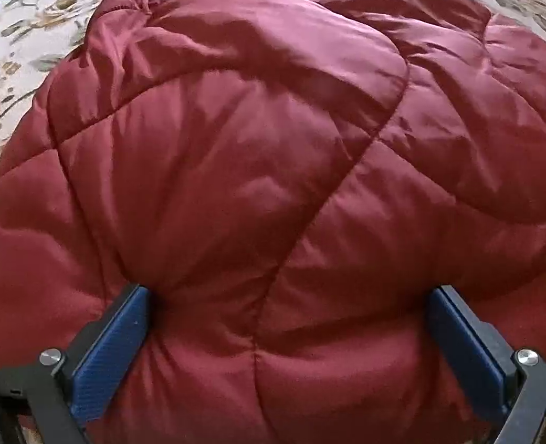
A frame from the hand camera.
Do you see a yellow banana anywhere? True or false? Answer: false
Can you see the red jacket? True or false? Answer: true
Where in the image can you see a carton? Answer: no carton in this image
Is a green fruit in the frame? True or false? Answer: false
I want the one farther from the camera, the spot at column 361, row 99 or the spot at column 301, row 374. Answer: the spot at column 361, row 99
What's the distance to the spot at column 258, row 326 from the camera position? Answer in centimetres. No need to be exact. Answer: 10 centimeters
